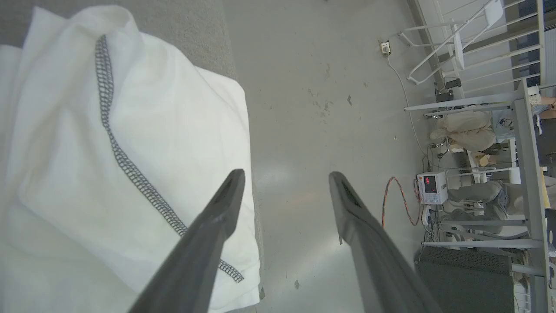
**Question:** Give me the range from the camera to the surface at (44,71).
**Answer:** about 13.2 cm

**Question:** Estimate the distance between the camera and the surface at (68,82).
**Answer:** about 14.1 cm

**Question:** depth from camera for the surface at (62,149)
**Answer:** about 13.5 cm

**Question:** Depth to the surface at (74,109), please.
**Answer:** about 14.2 cm

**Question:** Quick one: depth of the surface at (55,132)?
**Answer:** about 13.3 cm

